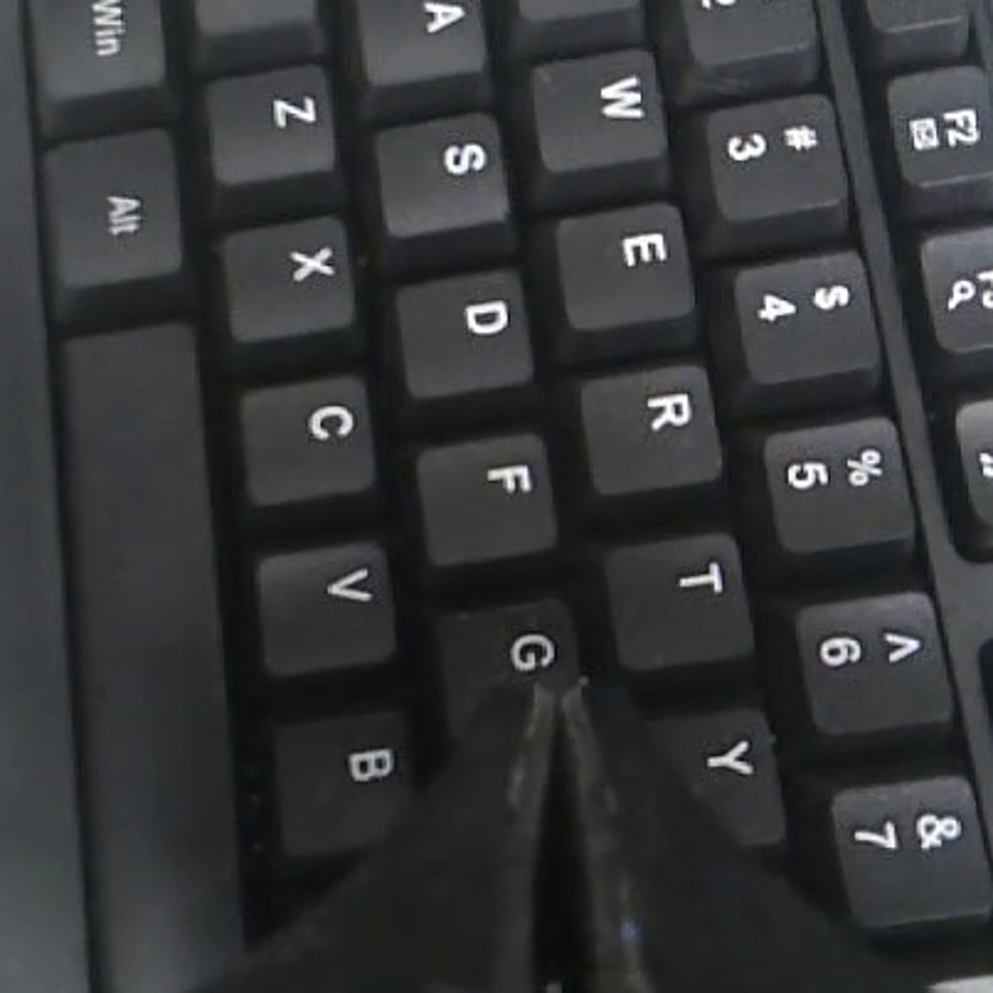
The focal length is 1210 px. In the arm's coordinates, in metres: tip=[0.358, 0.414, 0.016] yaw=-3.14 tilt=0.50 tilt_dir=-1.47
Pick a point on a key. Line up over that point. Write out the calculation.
Key: at (112, 193)
Spot straight below the gripper: (557, 827)
Error right in the picture ≈ -0.054 m
Error up in the picture ≈ 0.070 m
Picture right, in the arm's axes = (cos(yaw), sin(yaw)) = (cos(-3.14), sin(-3.14)) = (-1.000, -0.002)
Picture up, in the arm's axes = (-sin(yaw), cos(yaw)) = (0.002, -1.000)
Move = error right × picture right + error up × picture up = -0.054 × (-1.000, -0.002) + 0.070 × (0.002, -1.000) = (0.054, -0.070) m
Goal = tip + move = (0.358, 0.414) + (0.054, -0.070) = (0.412, 0.344) m
Length of the move = √(0.054² + (-0.070)²) = 0.088 m
Lined up already (within 0.02 m)? 0.088 ≥ 0.02, so no
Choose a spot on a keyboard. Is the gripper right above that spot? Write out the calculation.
Keyboard: at (429, 328)
Spot straight below the gripper: (557, 827)
Error right in the picture ≈ -0.016 m
Error up in the picture ≈ 0.053 m
Picture right, in the arm's axes = (cos(yaw), sin(yaw)) = (cos(-3.14), sin(-3.14)) = (-1.000, -0.002)
Picture up, in the arm's axes = (-sin(yaw), cos(yaw)) = (0.002, -1.000)
Move = error right × picture right + error up × picture up = -0.016 × (-1.000, -0.002) + 0.053 × (0.002, -1.000) = (0.016, -0.053) m
Goal = tip + move = (0.358, 0.414) + (0.016, -0.053) = (0.374, 0.361) m
Length of the move = √(0.016² + (-0.053)²) = 0.055 m
Lined up (within 0.02 m)? 0.055 ≥ 0.02, so no
